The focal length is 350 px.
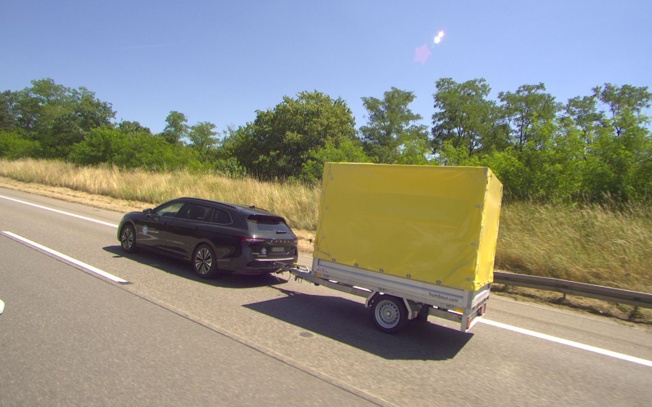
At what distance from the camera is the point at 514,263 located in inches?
153

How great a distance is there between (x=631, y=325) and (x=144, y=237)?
1071 centimetres

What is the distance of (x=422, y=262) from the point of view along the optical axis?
14.5ft

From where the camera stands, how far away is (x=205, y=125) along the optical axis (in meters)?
39.5

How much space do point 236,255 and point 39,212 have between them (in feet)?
44.6

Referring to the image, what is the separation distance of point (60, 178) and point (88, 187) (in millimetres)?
7199

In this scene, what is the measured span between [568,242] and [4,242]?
48.4 feet

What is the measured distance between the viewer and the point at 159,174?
26.5 m

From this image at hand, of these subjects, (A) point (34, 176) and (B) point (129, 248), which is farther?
(A) point (34, 176)

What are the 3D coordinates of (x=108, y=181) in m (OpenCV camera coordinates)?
(-17.08, -1.60, 27.41)

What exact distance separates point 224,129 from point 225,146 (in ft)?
23.7

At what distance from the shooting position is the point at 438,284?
168 inches

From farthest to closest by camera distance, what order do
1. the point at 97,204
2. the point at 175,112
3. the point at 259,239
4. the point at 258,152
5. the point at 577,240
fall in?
the point at 175,112 > the point at 258,152 > the point at 97,204 > the point at 577,240 > the point at 259,239

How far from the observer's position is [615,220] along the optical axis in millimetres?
11105

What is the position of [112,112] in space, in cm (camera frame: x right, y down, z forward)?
(-3083, -1253, 5059)

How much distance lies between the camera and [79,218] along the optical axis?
14456 millimetres

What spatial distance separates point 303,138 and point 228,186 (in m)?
7.05

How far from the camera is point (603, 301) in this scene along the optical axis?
831 cm

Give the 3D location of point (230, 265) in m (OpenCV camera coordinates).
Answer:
(-1.68, 1.05, 6.07)

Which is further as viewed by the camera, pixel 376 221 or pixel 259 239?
pixel 259 239

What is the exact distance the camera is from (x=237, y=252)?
20.0ft

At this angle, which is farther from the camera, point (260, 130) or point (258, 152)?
point (260, 130)

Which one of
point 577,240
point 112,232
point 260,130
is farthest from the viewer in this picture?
point 260,130
